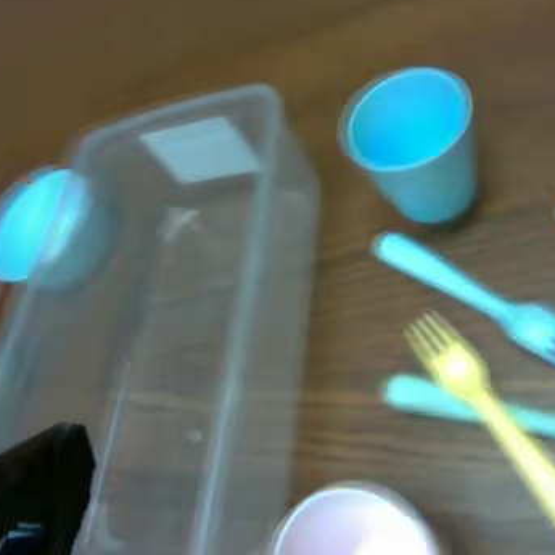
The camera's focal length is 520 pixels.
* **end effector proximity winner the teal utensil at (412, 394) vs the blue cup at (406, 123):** The teal utensil.
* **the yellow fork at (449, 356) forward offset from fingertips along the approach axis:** 0.186 m.
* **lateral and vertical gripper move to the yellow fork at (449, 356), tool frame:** 0.068 m right; 0.107 m down.
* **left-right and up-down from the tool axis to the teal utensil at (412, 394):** 0.047 m right; 0.131 m down.
